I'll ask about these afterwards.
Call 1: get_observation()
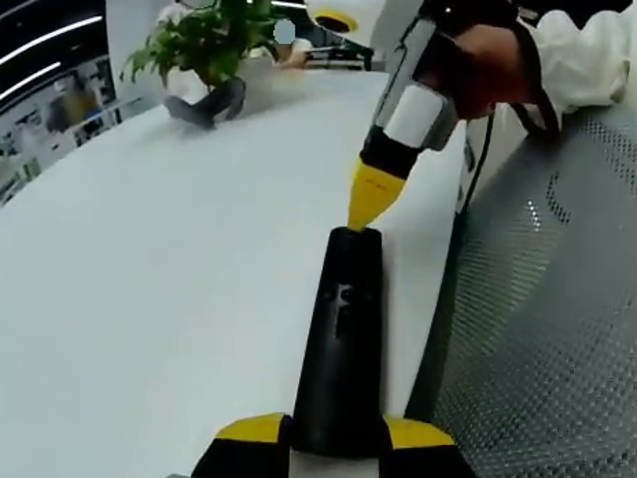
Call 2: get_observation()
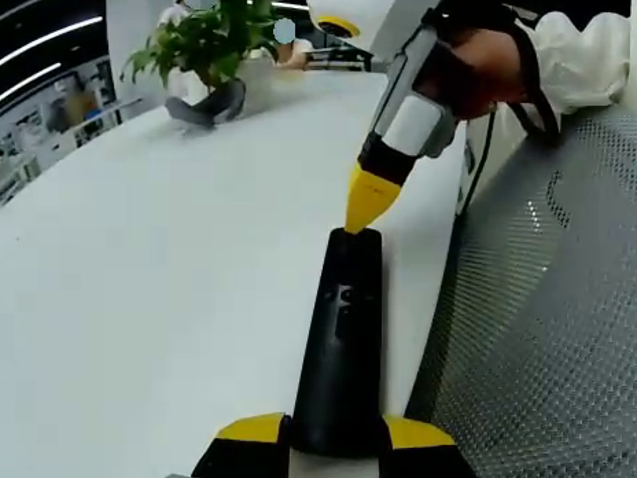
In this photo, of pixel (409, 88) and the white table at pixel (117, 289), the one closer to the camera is pixel (409, 88).
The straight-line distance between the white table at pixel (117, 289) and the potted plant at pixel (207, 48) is 53.5 centimetres.
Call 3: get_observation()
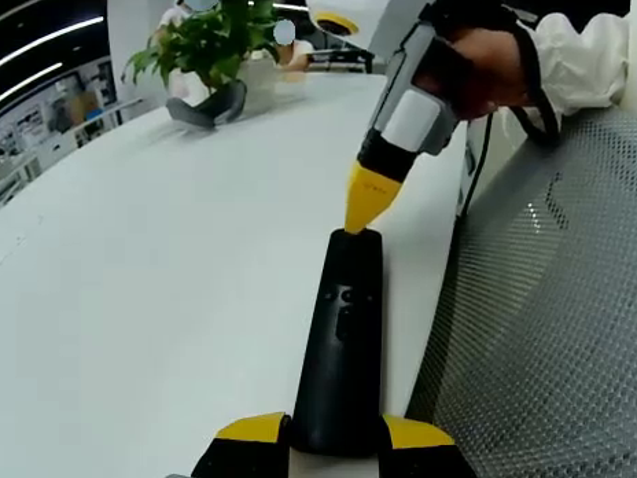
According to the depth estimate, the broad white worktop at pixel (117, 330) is 15.6 centimetres from the camera.
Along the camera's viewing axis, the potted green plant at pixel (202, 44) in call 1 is 47.3 centimetres out.
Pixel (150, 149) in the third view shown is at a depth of 48.2 centimetres.
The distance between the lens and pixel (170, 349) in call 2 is 14.7 centimetres.
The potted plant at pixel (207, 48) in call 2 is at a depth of 48.3 centimetres.
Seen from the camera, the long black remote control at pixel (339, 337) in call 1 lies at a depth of 12.6 centimetres.
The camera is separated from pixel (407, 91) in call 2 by 13.0 centimetres.
